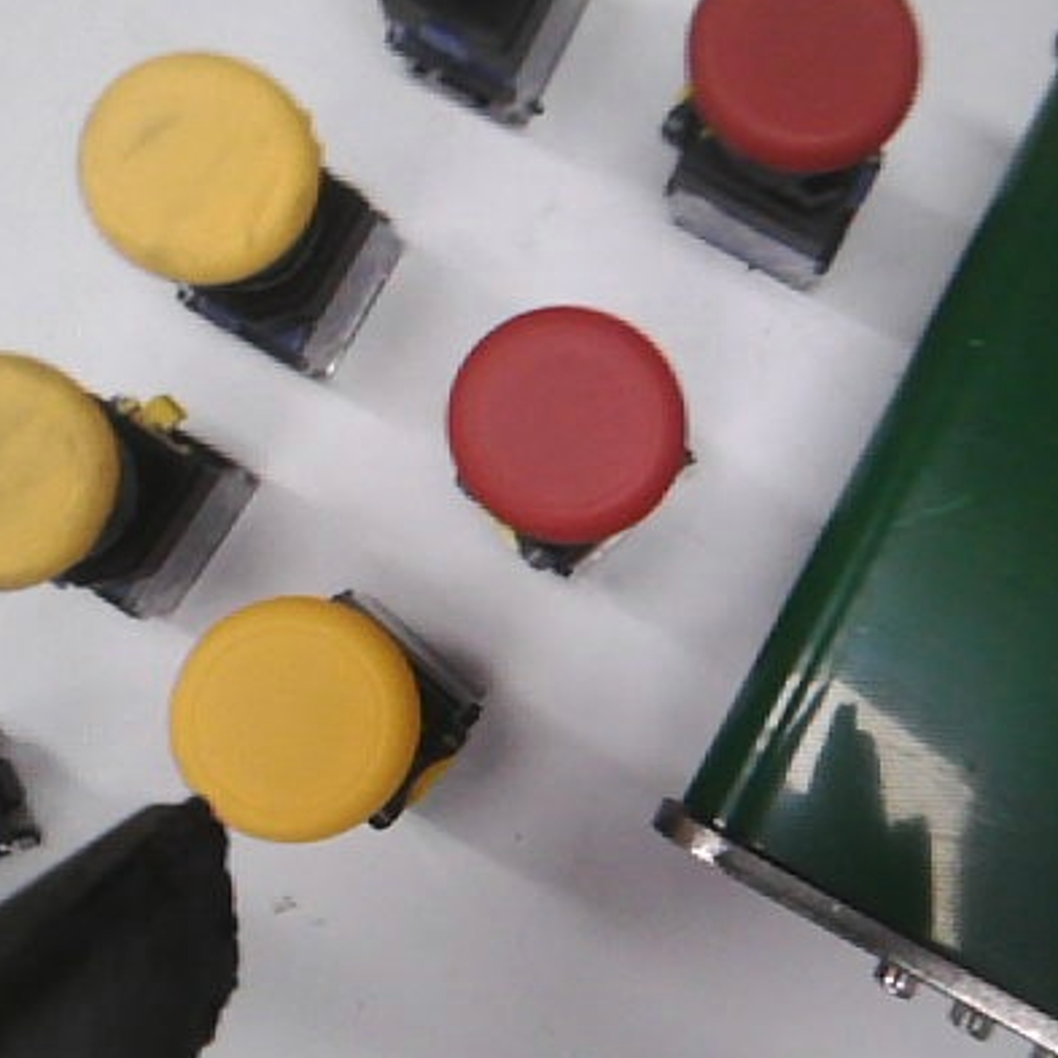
| width of the yellow button at pixel (197, 165) | 3.7 cm |
| the yellow button at pixel (197, 165) depth estimate | 21.2 cm |
| the red button at pixel (803, 74) depth from viewpoint | 21.3 cm |
